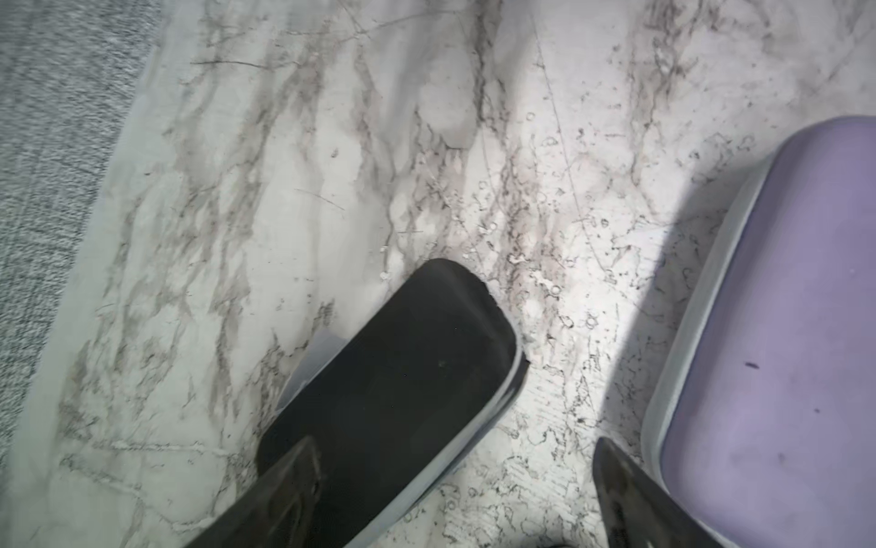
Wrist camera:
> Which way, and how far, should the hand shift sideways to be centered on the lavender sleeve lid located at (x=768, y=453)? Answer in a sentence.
To line the gripper up with the lavender sleeve lid located at (x=768, y=453), it needs to move 11.8 cm right.
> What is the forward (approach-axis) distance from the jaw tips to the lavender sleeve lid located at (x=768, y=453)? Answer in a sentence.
Along the gripper's pointing direction, the lavender sleeve lid located at (x=768, y=453) lies ahead of the fingertips by 1.1 cm.
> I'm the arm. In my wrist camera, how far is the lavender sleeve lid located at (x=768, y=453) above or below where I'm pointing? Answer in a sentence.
For the arm to point straight at the lavender sleeve lid located at (x=768, y=453), its up/down shift in the gripper's own frame is 1.6 cm down.
